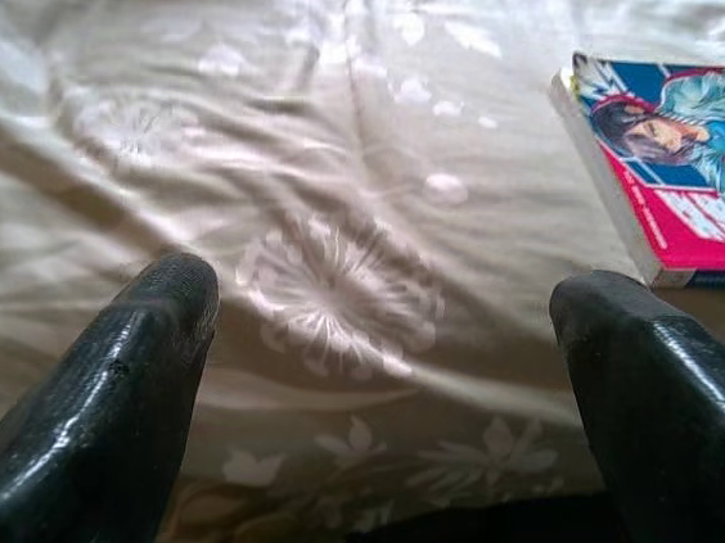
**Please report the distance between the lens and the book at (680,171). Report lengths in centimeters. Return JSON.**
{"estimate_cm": 27.3}

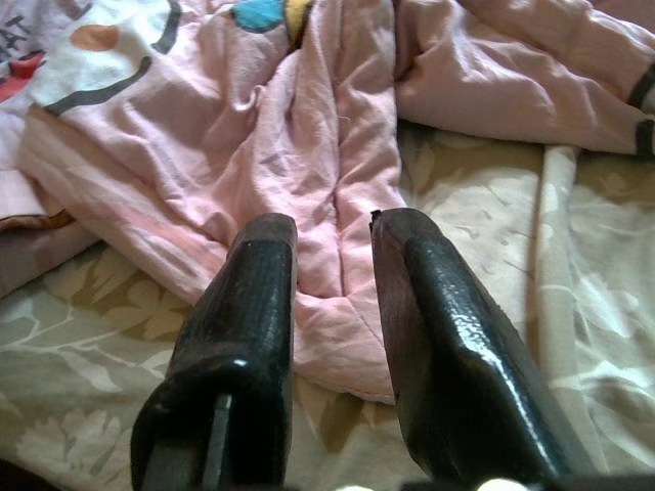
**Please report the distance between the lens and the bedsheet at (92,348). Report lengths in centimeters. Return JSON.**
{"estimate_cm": 25.0}

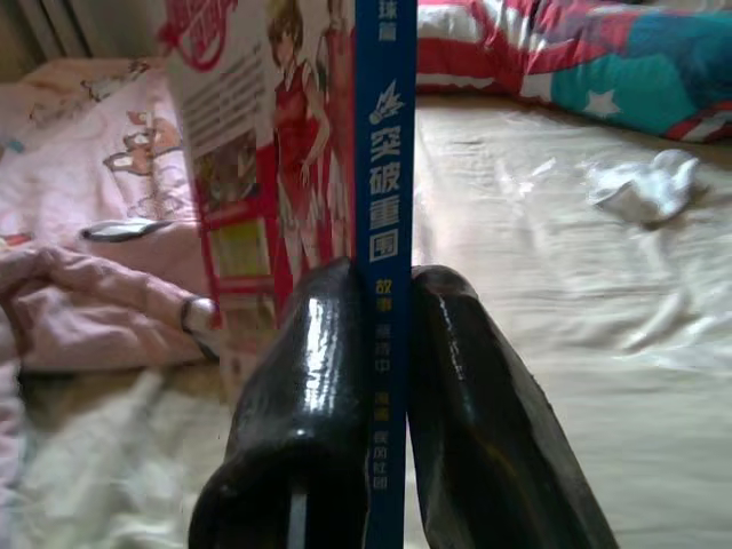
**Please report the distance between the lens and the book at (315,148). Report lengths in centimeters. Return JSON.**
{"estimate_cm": 11.9}

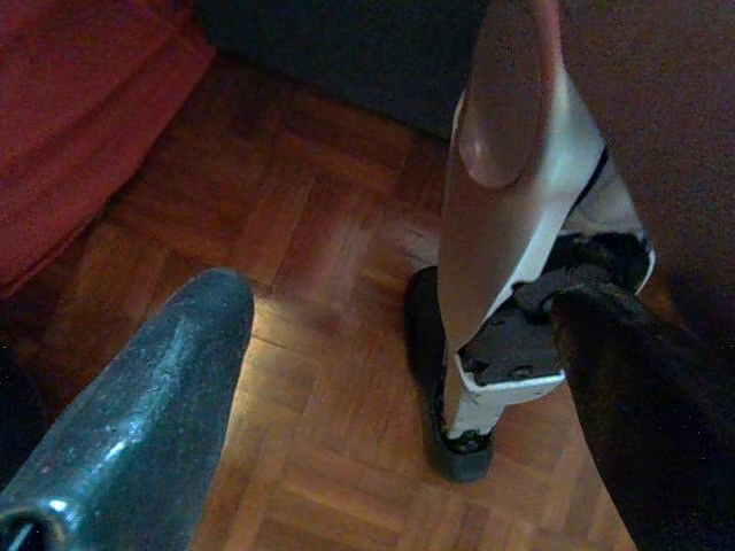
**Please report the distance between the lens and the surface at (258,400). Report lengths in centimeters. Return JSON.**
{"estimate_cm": 47.0}

